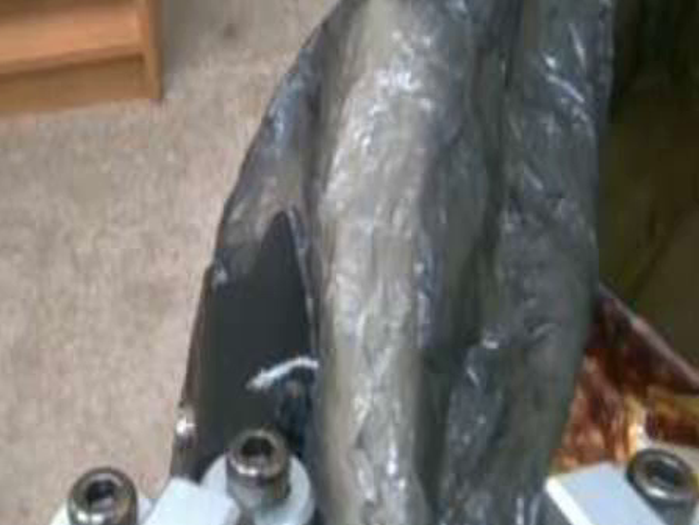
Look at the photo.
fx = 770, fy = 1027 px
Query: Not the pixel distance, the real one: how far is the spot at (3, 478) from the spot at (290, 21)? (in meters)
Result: 0.609 m.
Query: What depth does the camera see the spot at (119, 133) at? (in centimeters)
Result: 89.0 cm.
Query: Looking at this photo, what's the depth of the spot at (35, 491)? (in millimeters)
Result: 606 mm.
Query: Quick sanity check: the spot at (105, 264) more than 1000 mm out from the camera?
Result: No.
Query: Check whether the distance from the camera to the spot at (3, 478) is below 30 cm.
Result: No.
